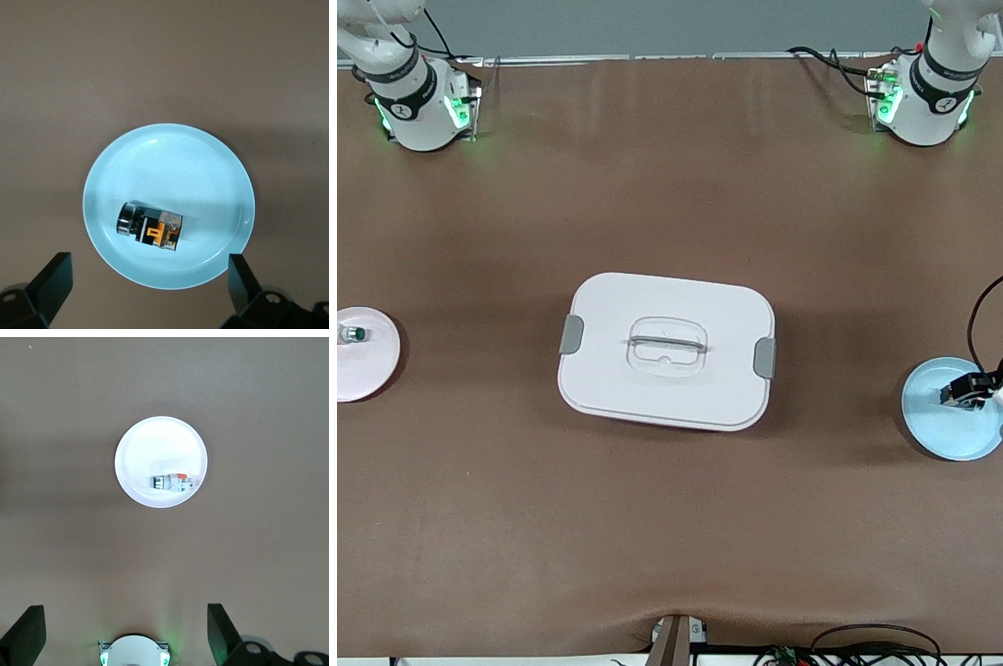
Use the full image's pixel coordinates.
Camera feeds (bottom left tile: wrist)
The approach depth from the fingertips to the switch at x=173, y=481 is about 15.3 inches.
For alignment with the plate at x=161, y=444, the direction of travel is right.
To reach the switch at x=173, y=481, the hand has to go right.
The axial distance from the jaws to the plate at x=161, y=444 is 16.0 inches.
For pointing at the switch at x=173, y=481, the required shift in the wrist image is up.
